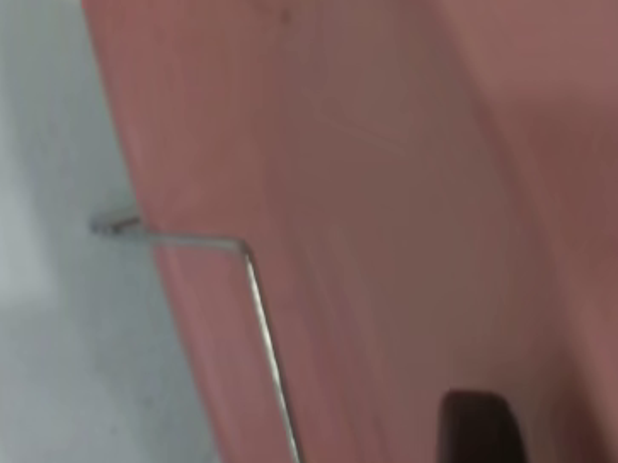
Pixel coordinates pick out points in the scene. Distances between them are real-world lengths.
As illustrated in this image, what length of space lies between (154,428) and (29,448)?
0.104 ft

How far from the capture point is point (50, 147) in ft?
0.889

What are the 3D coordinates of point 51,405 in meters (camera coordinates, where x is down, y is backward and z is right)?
(0.045, -0.265, -0.066)

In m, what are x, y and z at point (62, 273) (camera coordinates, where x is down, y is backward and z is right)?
(0.011, -0.269, -0.064)

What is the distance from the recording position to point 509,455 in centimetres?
10.7

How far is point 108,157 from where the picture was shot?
0.276 metres

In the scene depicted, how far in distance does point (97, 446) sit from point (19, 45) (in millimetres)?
107

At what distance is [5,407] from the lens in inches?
10.28

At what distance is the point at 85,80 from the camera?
276 mm

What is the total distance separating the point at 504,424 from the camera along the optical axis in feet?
0.372

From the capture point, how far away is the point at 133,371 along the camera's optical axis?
0.273 meters

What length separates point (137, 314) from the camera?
0.901ft

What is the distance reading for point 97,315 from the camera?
271mm

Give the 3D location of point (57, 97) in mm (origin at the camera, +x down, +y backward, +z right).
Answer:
(-35, -273, -67)
